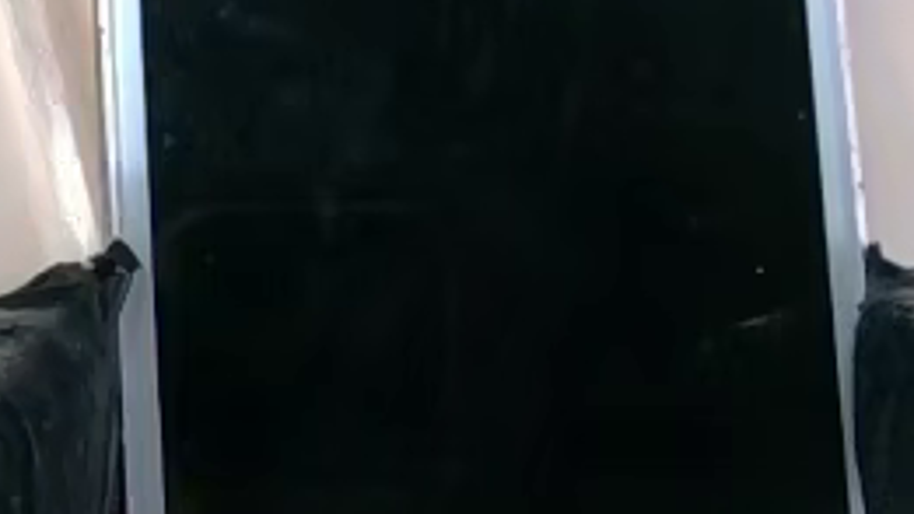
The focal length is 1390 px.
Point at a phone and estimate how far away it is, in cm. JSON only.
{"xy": [474, 183], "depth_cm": 9.8}
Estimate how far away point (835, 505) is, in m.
0.096
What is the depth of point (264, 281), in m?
0.097
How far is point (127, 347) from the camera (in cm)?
9.7
